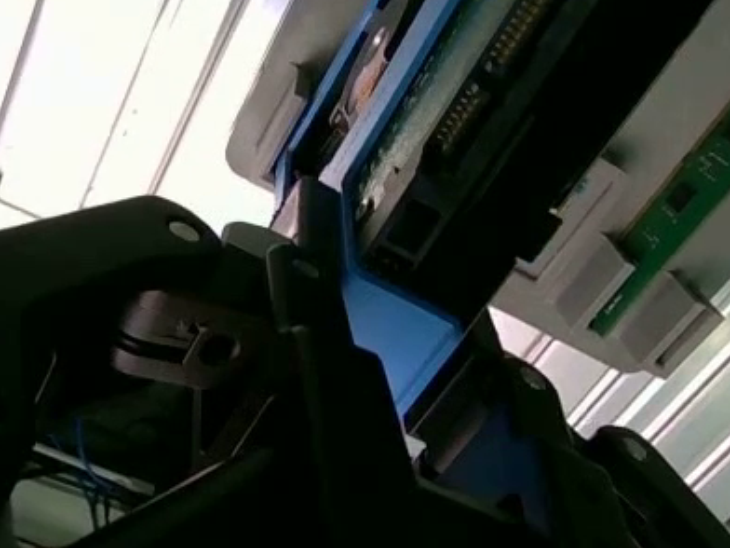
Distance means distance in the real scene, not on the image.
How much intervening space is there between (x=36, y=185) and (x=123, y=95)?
0.053 meters

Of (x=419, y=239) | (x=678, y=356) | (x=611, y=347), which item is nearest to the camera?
(x=419, y=239)

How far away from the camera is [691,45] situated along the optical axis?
271 mm

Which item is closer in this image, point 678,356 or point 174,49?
point 174,49

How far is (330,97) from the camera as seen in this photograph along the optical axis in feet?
0.736

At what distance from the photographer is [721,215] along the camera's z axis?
300 millimetres

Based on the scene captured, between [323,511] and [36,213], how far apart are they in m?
0.262

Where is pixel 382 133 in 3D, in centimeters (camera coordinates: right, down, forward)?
(0.3, -2.8, 14.8)

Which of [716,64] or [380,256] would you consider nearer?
[380,256]

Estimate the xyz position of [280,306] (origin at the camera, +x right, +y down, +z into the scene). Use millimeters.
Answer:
(-12, 5, 102)

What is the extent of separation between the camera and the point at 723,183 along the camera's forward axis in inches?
10.56

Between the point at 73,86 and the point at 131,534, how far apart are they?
23.9 centimetres

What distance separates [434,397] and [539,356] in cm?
21.4

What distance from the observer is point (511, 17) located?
11.1 centimetres

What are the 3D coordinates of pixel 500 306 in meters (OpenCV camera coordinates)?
(0.056, 0.014, 0.313)

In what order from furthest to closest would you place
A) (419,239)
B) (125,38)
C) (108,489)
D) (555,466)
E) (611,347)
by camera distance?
(108,489) > (611,347) > (125,38) > (419,239) > (555,466)

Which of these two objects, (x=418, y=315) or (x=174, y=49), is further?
(x=174, y=49)

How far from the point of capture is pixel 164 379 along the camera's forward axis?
4.08 inches

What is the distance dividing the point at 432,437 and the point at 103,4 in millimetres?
204

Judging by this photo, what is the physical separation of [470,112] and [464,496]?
0.058 metres

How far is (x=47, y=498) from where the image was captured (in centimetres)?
125.4

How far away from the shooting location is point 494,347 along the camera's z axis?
0.433ft

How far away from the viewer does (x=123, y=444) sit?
1216 mm
